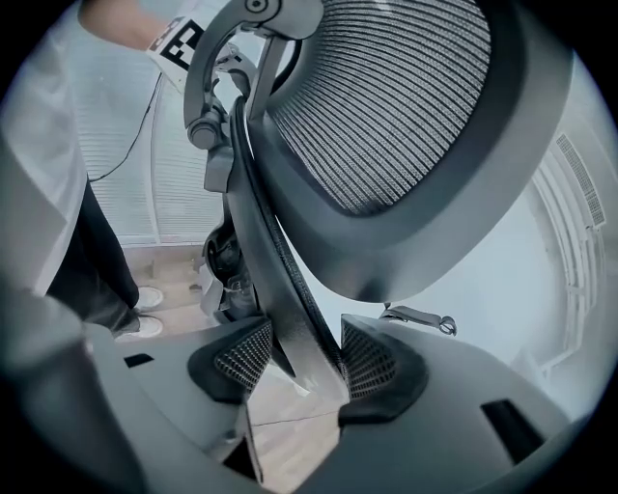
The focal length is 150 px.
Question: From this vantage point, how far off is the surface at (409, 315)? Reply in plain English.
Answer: It's 1105 millimeters away.

